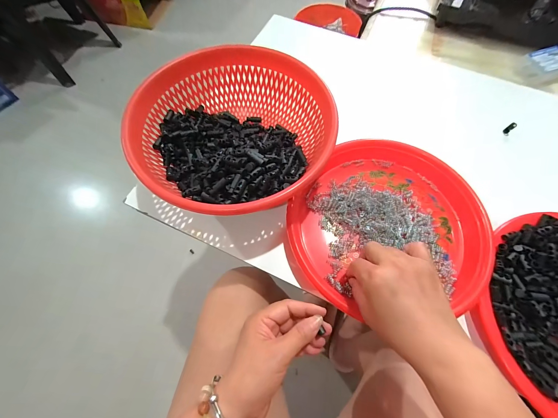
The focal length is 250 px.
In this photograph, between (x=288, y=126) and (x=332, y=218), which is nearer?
(x=332, y=218)

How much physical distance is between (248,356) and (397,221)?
248mm

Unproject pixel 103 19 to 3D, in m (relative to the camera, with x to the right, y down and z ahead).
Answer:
(-0.847, -0.912, 1.210)

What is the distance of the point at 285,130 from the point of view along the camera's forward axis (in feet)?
1.30

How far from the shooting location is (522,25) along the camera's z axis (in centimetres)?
53.2

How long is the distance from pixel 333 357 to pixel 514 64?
2.678ft

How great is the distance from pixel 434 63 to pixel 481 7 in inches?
6.42

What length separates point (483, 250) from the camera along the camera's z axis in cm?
31.0

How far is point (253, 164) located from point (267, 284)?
8.19 inches

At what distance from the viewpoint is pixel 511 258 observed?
0.31 meters

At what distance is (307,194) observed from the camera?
36.9 cm

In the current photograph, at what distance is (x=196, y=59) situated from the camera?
1.191 ft

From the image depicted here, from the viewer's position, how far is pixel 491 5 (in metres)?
0.53

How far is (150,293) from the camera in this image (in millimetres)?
776

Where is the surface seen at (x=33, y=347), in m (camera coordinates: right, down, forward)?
(-0.686, 0.387, 0.701)

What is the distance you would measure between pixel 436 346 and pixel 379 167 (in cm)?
25.6

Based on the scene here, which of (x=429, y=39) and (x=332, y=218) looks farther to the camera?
(x=429, y=39)

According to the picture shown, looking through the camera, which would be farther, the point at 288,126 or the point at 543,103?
the point at 543,103

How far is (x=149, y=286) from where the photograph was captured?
771mm

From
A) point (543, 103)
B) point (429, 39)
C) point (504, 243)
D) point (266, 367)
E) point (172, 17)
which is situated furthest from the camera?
point (172, 17)

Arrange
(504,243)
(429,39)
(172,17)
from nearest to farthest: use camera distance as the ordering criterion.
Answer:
1. (504,243)
2. (429,39)
3. (172,17)

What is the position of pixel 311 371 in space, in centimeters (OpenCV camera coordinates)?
(9.2, 46.1, 71.1)

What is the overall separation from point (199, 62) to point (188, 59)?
1.6 centimetres
